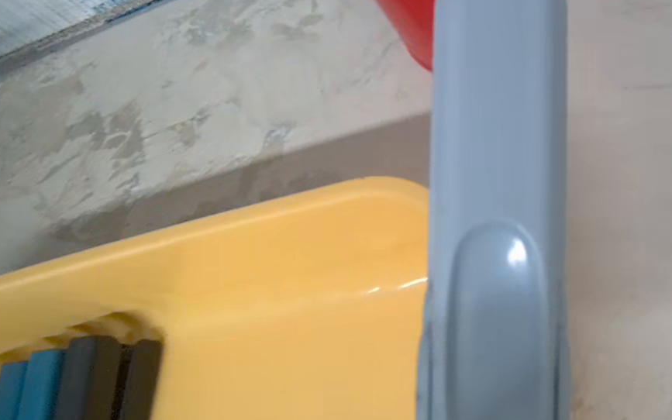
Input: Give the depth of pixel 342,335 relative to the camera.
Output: 10.7 inches
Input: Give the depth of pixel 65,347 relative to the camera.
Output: 13.9 inches
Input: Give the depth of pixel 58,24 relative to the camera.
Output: 21.4 inches
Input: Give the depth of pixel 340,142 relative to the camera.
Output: 12.6 inches
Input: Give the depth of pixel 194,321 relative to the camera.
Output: 12.6 inches
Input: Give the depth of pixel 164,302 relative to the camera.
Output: 12.2 inches
